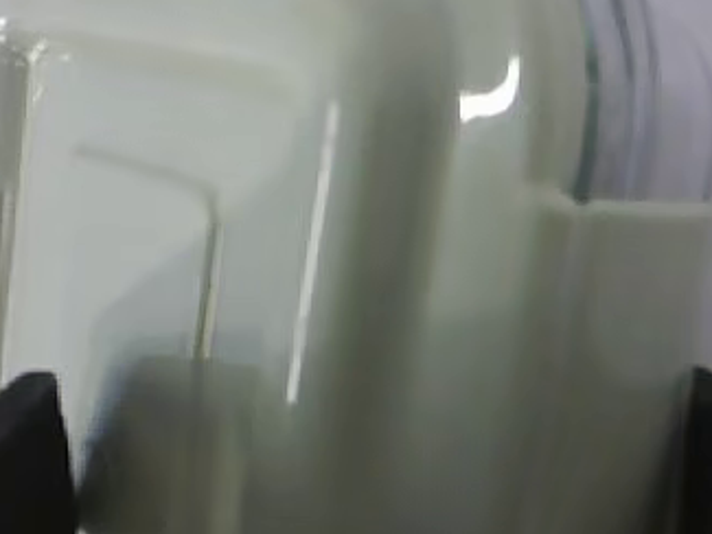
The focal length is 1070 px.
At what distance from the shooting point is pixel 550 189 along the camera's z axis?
3.41 inches

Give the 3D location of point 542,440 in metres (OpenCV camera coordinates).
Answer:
(0.016, 0.015, 0.092)

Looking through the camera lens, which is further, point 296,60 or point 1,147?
point 1,147

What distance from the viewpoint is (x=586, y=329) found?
0.092 m

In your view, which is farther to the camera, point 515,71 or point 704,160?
point 704,160

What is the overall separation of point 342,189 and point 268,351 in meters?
0.017

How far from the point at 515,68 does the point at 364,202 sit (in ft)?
0.054

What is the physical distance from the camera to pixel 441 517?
0.304 feet

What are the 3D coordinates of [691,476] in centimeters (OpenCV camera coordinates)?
(3.4, 2.1, 11.1)

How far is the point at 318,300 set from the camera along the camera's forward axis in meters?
0.092

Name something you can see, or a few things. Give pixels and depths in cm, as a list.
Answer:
- box (323,125): 9.0 cm

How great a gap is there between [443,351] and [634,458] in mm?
24

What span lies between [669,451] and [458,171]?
0.132 feet

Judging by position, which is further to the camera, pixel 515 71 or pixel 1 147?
pixel 1 147

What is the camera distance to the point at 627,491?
0.102 meters

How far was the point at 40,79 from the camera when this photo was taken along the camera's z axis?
0.410 feet

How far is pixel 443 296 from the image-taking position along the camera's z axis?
90 mm

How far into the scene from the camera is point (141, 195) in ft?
0.366
